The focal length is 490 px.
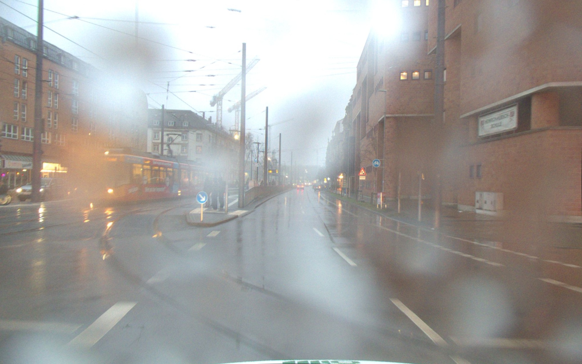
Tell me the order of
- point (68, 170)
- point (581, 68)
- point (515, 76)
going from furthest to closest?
point (68, 170), point (515, 76), point (581, 68)

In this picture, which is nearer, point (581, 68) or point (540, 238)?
point (540, 238)

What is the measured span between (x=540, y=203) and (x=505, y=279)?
726 inches

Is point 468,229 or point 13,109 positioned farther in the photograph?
point 13,109

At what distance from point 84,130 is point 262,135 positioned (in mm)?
69414

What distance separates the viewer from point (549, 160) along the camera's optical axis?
24.1 metres

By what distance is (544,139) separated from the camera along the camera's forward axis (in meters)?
24.6

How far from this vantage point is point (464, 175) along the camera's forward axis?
116ft

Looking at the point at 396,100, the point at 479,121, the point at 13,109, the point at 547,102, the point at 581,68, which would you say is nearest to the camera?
the point at 581,68

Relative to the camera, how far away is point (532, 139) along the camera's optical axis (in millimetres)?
25818

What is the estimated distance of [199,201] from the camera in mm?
17439

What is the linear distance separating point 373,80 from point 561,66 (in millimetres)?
44626

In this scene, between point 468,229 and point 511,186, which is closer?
point 468,229

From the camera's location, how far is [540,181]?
81.7 ft

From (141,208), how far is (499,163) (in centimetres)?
2178

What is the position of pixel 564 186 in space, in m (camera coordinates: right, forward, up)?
(13.15, 23.92, -0.35)

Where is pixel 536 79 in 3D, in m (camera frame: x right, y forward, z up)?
(12.54, 25.52, 4.93)

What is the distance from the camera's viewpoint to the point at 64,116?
72.4 m

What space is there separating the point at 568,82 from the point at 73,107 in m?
69.9

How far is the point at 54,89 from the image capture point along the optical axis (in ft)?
228

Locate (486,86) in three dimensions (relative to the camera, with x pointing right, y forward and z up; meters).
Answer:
(12.41, 31.93, 5.75)

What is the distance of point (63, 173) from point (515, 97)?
66432mm

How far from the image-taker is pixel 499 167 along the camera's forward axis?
2959cm
